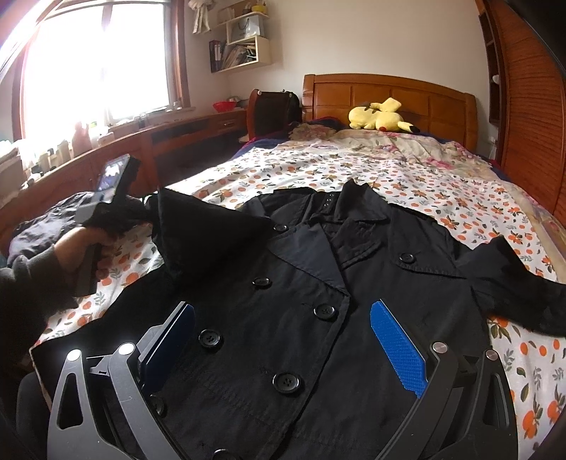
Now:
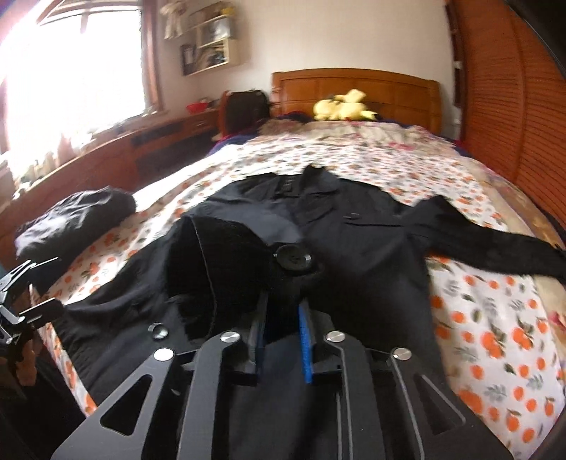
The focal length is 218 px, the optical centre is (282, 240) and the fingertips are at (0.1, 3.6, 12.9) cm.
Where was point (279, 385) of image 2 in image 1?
out of view
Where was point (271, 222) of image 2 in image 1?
[309, 262]
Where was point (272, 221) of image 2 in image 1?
[312, 259]
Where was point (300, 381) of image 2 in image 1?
out of view
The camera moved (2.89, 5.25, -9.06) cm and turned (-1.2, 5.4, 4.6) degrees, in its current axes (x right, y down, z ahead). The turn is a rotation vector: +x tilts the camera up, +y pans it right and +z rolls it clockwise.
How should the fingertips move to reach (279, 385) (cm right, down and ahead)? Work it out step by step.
In image 1: out of view, so can't triangulate
Estimated depth ~ 15.5 cm
Right of the camera ~ -0.3 cm
Down from the camera ~ 12.3 cm
Offset = (right, down, depth) - fingertips = (-0.3, 12.3, 15.5) - (0.1, 3.6, 12.9) = (-0.4, 8.7, 2.6) cm
Between the fingers? no
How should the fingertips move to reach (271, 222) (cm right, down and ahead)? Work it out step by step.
In image 1: (309, 262)
Lens distortion: small
With the camera's turn undone = (309, 262) rotated by (1.2, -5.4, -4.6) degrees = (290, 256)
Disparity in y = 256 - 222 = 34 px
Pixels from centre = 256 - 240 = 16 px
Depth = (focal length * move down - pixels from centre * move ahead) / disparity = (218 * 5.25 - 16 * (-9.06)) / 34 = (1144.5 - (-144.96)) / 34 = 1289.46 / 34 = 37.9 cm
Right of the camera = (x - centre x) * depth / focal length = (271 - 282) * 37.9 / 218 = -1.9 cm
Down from the camera = (y - centre y) * depth / focal length = (222 - 240) * 37.9 / 218 = -3.1 cm
Offset = (right, down, depth) - fingertips = (-1.9, -3.1, 37.9) - (0.1, 3.6, 12.9) = (-2.0, -6.7, 25.0) cm
Between the fingers? no
